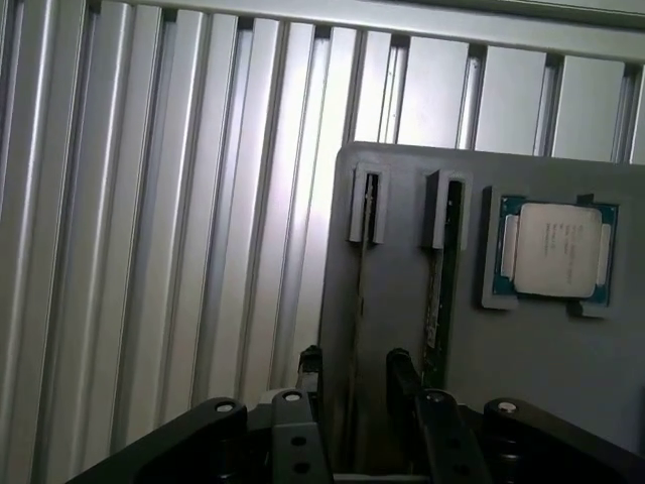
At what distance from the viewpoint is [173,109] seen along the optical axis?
0.669 feet

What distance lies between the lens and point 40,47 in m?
0.20

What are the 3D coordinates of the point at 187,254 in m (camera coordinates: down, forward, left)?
(0.004, 0.205, 0.069)

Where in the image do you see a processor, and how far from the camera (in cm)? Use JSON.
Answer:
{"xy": [559, 249], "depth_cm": 17.9}

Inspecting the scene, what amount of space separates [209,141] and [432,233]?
121mm

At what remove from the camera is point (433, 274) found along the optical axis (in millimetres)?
188

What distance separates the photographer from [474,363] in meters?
0.20

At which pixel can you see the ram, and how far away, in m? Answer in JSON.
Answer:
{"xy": [360, 292], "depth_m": 0.192}

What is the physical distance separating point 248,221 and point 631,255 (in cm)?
19.0

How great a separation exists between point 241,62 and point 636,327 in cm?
23.9

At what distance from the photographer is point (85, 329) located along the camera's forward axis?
0.20 metres

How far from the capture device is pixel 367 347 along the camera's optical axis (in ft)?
0.64

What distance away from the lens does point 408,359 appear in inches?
5.76

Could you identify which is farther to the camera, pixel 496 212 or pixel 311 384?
pixel 496 212

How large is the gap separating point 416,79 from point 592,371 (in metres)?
0.17

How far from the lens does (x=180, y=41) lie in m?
0.20

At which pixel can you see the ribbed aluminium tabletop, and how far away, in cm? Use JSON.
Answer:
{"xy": [152, 223], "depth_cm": 20.6}

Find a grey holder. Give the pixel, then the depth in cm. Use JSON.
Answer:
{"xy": [524, 374], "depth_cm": 19.4}

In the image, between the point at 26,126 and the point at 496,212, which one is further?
the point at 26,126

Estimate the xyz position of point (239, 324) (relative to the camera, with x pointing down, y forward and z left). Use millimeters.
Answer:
(40, 204, 42)

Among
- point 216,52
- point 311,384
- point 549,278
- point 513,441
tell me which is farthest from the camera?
point 216,52
